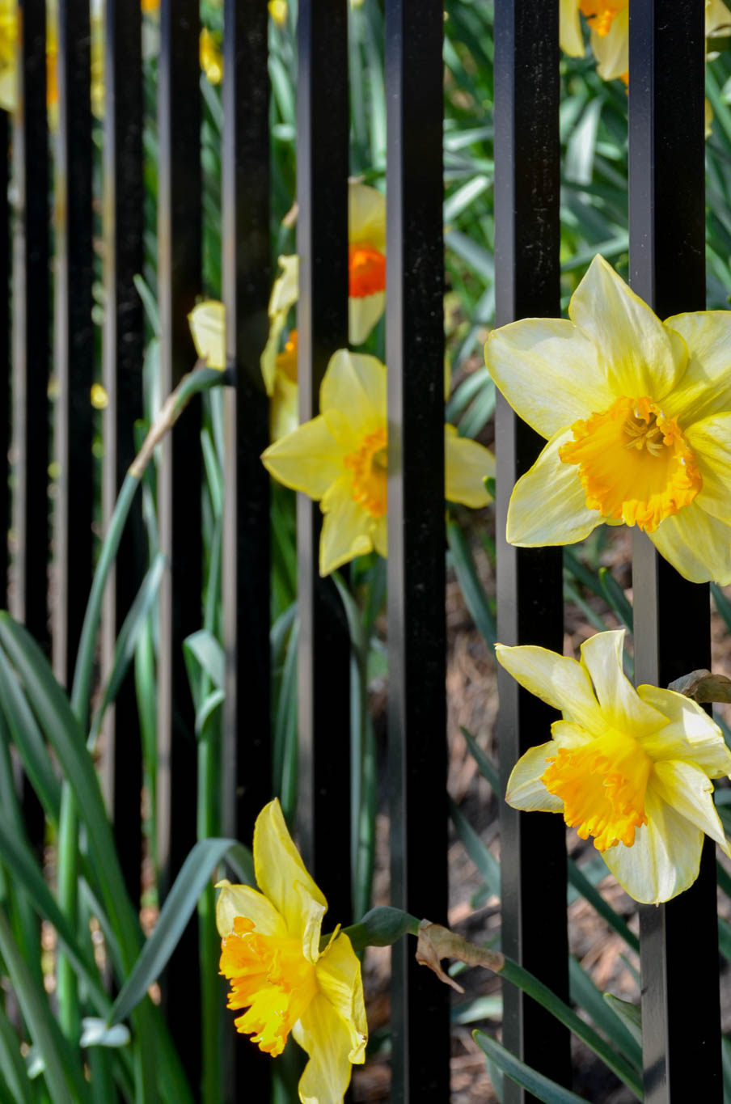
Need depth of the yellow petal at pixel 287,879 from the camera. A rough figure will do. Reply in plain English.
Answer:
That's 40 centimeters.
What does the yellow petal at pixel 287,879 measure lengthwise? A rough figure will do. Reply in plain English.
Answer:
Maybe 4 centimeters.
